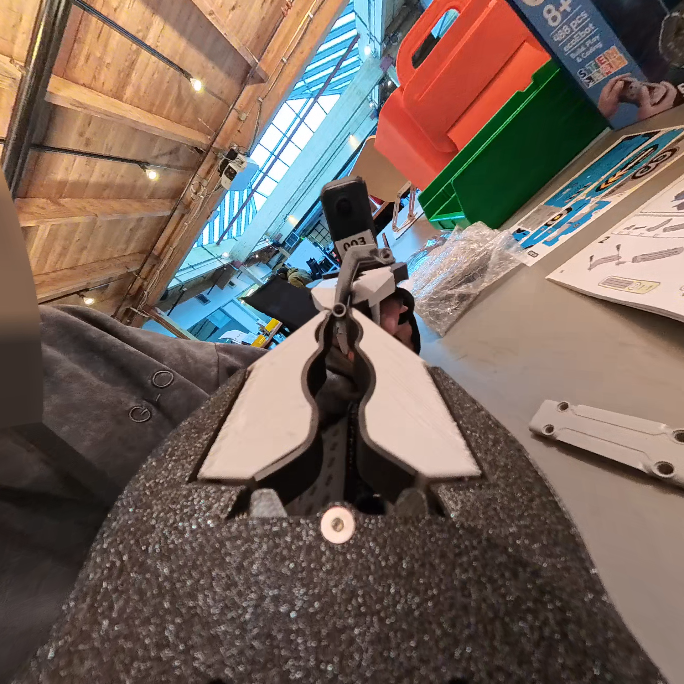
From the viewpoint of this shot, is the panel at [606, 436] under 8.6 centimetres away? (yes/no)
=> No.
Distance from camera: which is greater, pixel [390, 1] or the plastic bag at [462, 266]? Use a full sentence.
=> Between pixel [390, 1] and the plastic bag at [462, 266], the object deeper in the scene is pixel [390, 1].
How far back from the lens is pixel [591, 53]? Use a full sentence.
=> Seen from the camera, pixel [591, 53] lies at a depth of 30.6 centimetres.
